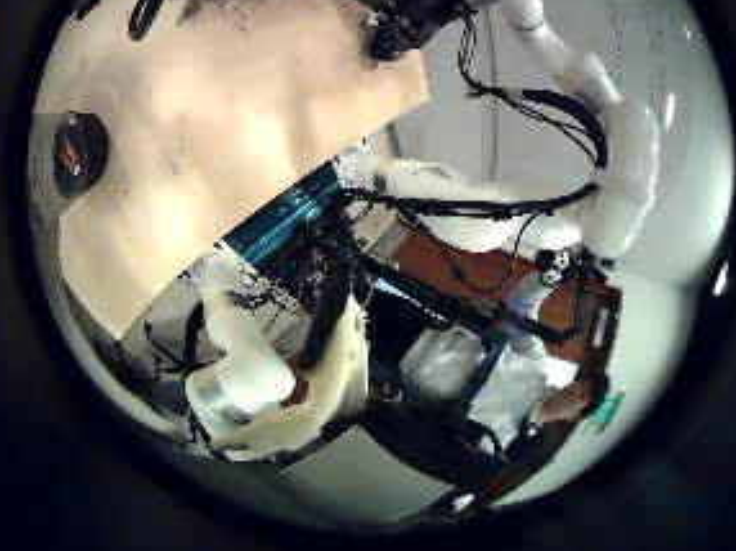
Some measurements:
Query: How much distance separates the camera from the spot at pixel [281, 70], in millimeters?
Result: 200
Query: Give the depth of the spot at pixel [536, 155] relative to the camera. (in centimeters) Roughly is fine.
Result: 68
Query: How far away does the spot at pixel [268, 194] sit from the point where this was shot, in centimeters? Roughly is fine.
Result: 35
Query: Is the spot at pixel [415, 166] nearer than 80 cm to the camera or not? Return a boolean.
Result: true
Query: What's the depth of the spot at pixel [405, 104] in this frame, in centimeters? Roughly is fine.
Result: 42
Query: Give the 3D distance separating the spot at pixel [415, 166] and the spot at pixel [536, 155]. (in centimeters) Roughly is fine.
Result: 94
